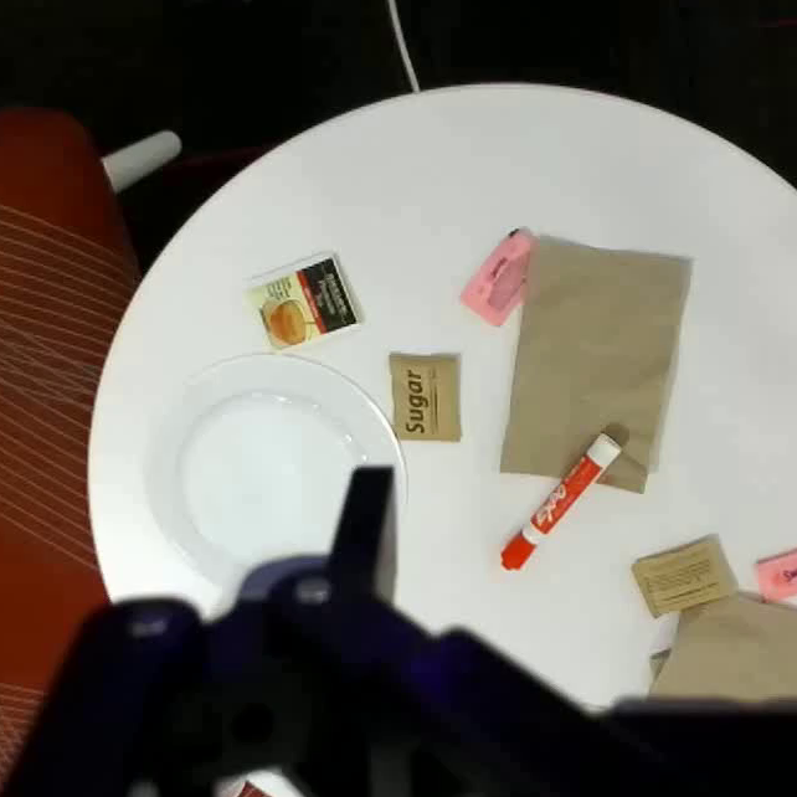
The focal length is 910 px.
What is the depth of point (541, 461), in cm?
64.5
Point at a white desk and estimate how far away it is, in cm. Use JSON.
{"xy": [783, 358], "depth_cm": 62.4}
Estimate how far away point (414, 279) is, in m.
0.611
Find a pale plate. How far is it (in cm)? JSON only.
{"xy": [262, 469], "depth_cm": 64.7}
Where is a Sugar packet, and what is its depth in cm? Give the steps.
Location: (426, 397)
Edge pixels: (423, 355), (426, 441)
Apparent size = sqrt((426 - 423)^2 + (441 - 355)^2) = 86 px
Actual size ≈ 6.1 cm
Depth = focal length * actual size / apparent size = 910 * 6.1 / 86 = 64.5 cm
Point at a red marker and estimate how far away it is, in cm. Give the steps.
Location: (560, 500)
Edge pixels: (503, 568), (614, 438)
Apparent size = sqrt((614 - 503)^2 + (568 - 438)^2) = 171 px
Actual size ≈ 12.7 cm
Depth = focal length * actual size / apparent size = 910 * 12.7 / 171 = 67.6 cm
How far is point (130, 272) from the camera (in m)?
0.944
